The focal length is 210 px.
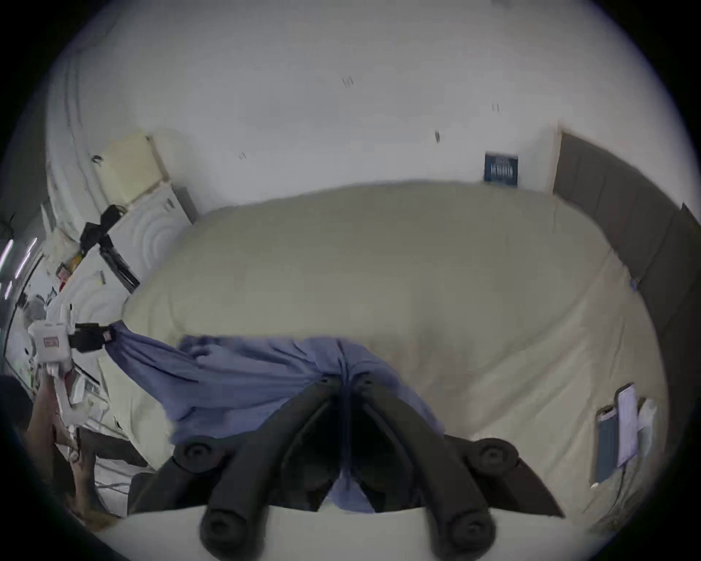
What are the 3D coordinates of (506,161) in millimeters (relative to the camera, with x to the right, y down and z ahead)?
(695, -529, 649)

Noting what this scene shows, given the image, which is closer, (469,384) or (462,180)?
(469,384)

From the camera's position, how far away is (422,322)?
0.331 meters

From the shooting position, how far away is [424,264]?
0.422 meters

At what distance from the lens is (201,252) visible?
696 millimetres

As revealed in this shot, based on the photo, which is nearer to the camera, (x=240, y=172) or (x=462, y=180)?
(x=462, y=180)

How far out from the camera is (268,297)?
439 mm

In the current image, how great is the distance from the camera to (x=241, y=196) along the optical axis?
1068 millimetres

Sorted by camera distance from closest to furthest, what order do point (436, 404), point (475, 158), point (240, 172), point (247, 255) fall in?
1. point (436, 404)
2. point (247, 255)
3. point (475, 158)
4. point (240, 172)

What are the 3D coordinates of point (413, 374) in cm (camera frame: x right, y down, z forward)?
(9.2, 13.7, 27.7)

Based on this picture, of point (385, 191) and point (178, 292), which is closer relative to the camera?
point (178, 292)

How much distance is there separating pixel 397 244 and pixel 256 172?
35.89 inches

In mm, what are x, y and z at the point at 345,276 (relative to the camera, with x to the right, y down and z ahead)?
(-12, -10, 442)

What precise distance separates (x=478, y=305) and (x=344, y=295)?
25.2 cm

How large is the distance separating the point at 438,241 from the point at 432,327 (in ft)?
0.775

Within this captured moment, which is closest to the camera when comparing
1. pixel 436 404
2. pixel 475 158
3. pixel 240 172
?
pixel 436 404

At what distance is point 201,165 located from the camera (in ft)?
3.081

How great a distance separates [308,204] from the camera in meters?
0.785

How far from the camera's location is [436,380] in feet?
0.860

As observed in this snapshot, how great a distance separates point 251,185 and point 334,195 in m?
0.566

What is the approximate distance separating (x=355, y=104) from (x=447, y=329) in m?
0.878

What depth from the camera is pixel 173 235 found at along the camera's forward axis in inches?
39.36

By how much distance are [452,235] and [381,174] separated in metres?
0.538
